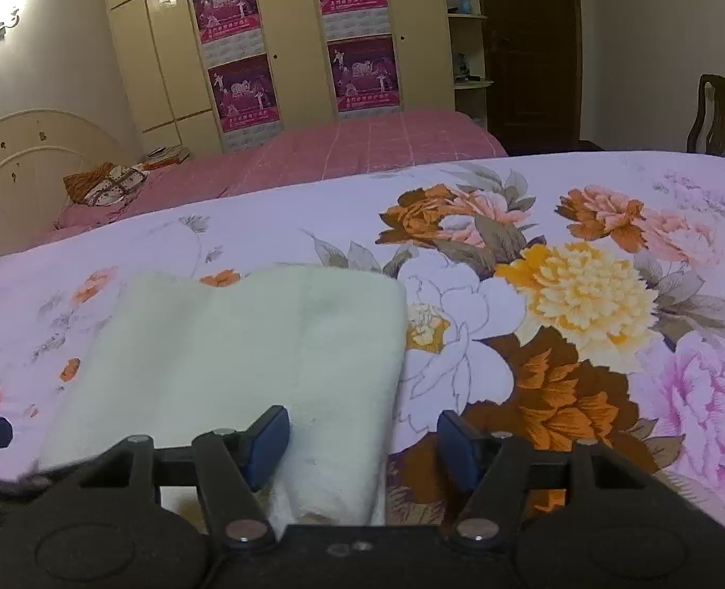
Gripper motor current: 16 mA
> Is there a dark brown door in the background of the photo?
Yes, there is.
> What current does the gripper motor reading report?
16 mA
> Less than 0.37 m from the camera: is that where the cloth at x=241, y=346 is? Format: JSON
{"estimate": true}
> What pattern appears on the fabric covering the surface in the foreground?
The fabric bears a pattern of large, multicoloured flowers with leaves.
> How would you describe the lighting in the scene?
Fairly soft, dim indoor lighting.
